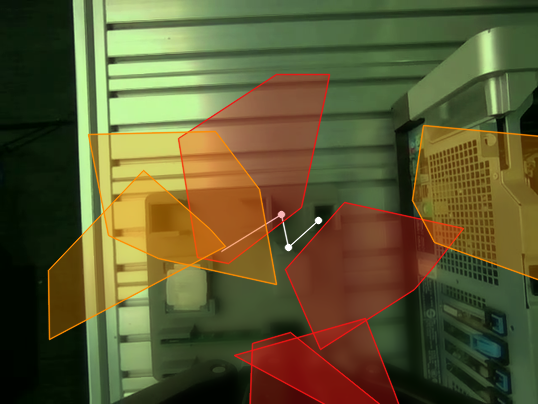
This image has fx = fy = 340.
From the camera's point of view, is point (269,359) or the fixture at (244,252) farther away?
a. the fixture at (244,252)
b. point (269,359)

a

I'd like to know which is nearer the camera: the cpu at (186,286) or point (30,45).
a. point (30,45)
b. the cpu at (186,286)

b

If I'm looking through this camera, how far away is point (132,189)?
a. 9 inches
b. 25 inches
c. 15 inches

c

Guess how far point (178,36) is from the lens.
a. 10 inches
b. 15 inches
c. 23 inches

b

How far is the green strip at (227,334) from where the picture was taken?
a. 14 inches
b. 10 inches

a

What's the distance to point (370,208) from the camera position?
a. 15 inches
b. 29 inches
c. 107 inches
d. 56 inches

a

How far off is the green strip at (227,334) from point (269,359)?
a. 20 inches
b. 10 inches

b

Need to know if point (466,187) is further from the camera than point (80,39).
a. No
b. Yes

a

